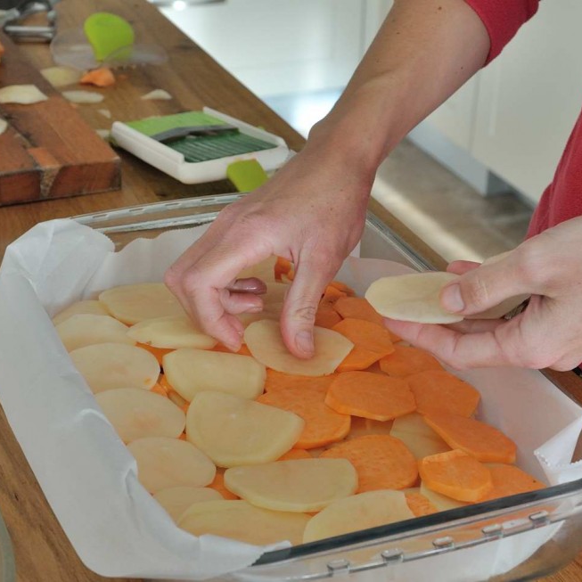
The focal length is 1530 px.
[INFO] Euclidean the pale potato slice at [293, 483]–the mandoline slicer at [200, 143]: 505 millimetres
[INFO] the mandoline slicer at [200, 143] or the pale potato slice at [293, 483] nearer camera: the pale potato slice
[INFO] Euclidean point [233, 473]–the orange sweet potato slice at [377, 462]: 95 millimetres
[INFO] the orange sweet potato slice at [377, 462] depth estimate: 976 millimetres
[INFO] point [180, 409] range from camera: 1018 millimetres
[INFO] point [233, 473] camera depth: 948 millimetres
